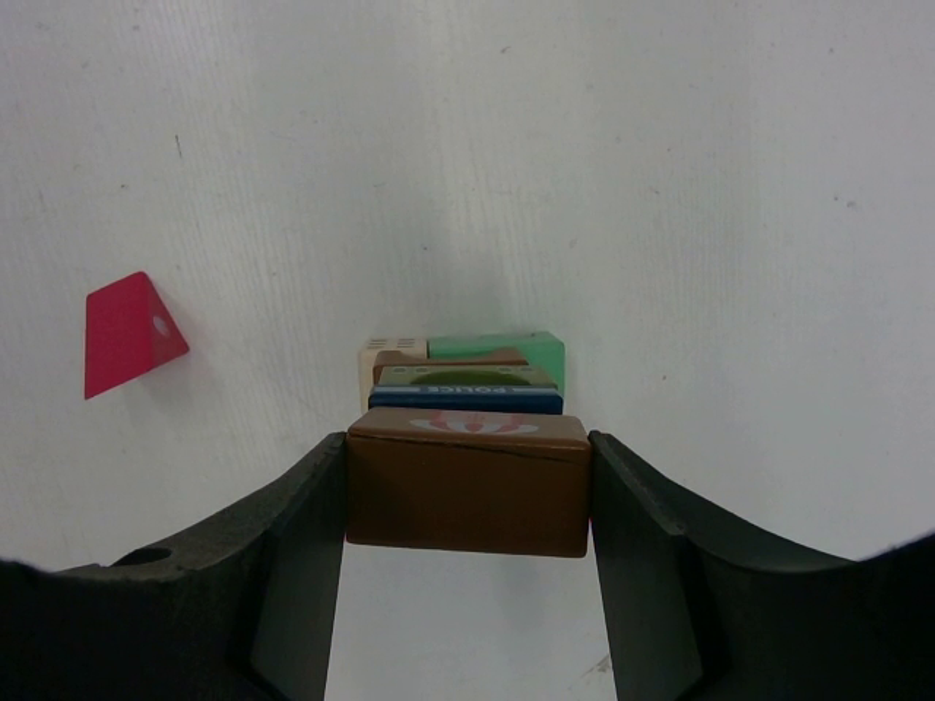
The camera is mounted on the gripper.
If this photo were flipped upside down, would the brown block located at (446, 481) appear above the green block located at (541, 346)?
yes

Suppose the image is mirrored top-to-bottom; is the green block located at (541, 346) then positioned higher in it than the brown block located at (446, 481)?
no

